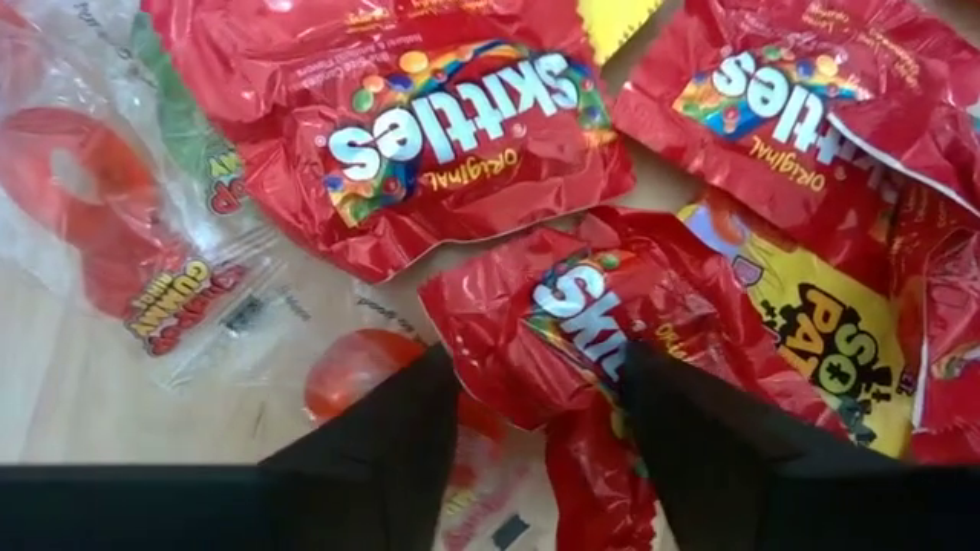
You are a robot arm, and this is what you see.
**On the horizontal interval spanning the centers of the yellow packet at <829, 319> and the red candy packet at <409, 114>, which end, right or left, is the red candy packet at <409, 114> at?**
Left.

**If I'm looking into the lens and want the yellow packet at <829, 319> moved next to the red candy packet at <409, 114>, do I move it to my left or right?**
Right.

